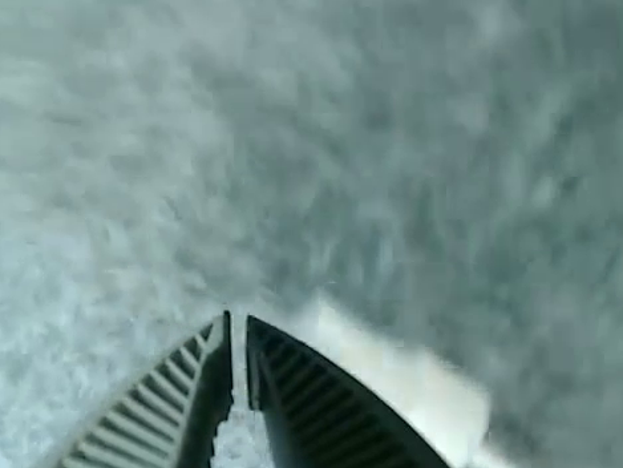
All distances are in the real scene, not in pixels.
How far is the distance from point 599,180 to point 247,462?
107 mm

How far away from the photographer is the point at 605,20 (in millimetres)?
134

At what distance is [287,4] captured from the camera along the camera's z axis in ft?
0.468

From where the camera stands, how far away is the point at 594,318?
0.143 metres

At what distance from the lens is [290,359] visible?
0.389 feet

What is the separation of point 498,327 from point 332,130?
0.062 metres

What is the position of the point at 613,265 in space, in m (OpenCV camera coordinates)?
(0.070, 0.007, 0.141)

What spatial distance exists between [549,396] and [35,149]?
142mm

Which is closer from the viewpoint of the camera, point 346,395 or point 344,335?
point 346,395

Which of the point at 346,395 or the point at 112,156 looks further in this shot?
the point at 112,156

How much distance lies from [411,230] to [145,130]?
7.0 cm

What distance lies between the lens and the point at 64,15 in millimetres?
148

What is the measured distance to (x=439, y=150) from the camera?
5.67 inches

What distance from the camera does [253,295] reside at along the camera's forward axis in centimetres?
15.2

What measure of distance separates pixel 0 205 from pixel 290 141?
7.8 centimetres

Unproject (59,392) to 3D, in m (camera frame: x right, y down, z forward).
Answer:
(-0.069, 0.043, 0.161)

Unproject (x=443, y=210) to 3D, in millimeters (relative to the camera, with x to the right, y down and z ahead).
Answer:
(32, -6, 145)

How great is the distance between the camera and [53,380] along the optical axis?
0.160 meters

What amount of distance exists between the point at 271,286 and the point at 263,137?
37 mm

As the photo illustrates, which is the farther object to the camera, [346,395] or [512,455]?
[512,455]

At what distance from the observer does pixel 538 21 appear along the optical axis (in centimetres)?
13.7
